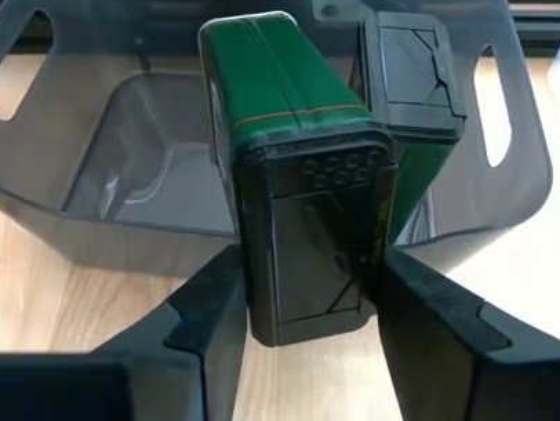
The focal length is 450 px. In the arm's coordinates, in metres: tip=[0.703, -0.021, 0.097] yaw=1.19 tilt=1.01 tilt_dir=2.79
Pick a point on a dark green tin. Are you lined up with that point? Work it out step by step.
Dark green tin: pixel (287, 101)
Going straight down, the gripper lands at: (311, 262)
Gap right in the image: about -0.005 m
Gap up in the image: about 0.013 m
Image right, in the arm's axes = (cos(yaw), sin(yaw)) = (cos(1.19), sin(1.19)) = (0.372, 0.928)
Image up, in the arm's axes = (-sin(yaw), cos(yaw)) = (-0.928, 0.372)
Move = gap right * image right + gap up * image up = -0.005 * (0.372, 0.928) + 0.013 * (-0.928, 0.372) = (-0.014, 0.000) m
Goal = tip + move = (0.703, -0.021) + (-0.014, 0.000) = (0.689, -0.021) m
Length of the move = sqrt((-0.014)^2 + 0.000^2) = 0.014 m
Lined up (within 0.02 m)? 0.014 < 0.02, so yes
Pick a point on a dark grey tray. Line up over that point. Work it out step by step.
Dark grey tray: pixel (6, 198)
Going straight down, the gripper lands at: (311, 262)
Gap right in the image: about -0.095 m
Gap up in the image: about 0.031 m
Image right, in the arm's axes = (cos(yaw), sin(yaw)) = (cos(1.19), sin(1.19)) = (0.372, 0.928)
Image up, in the arm's axes = (-sin(yaw), cos(yaw)) = (-0.928, 0.372)
Move = gap right * image right + gap up * image up = -0.095 * (0.372, 0.928) + 0.031 * (-0.928, 0.372) = (-0.064, -0.077) m
Goal = tip + move = (0.703, -0.021) + (-0.064, -0.077) = (0.639, -0.098) m
Length of the move = sqrt((-0.064)^2 + (-0.077)^2) = 0.100 m
Lined up before moving (within 0.02 m)? 0.100 >= 0.02, so no
